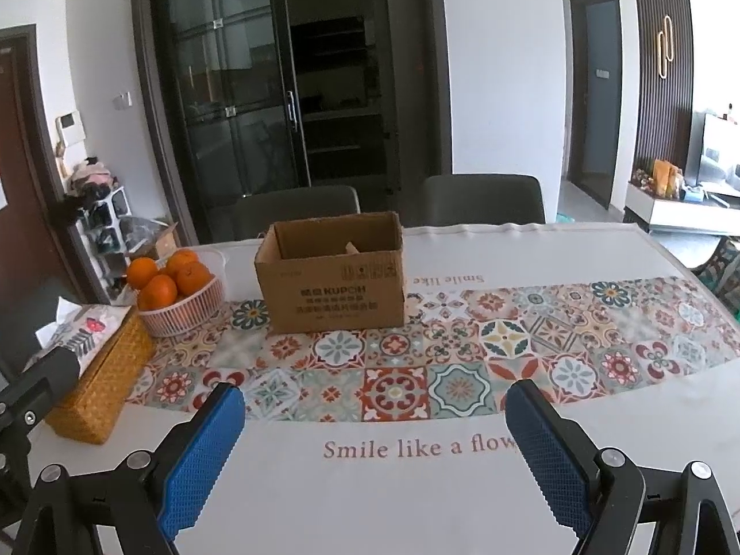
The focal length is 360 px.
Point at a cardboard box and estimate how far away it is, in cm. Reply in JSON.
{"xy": [332, 280], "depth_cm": 54.5}
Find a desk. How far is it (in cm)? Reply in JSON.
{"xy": [368, 523], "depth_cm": 32.8}
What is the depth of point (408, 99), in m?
1.65
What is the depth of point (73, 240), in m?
1.51
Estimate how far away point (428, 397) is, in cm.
47.1
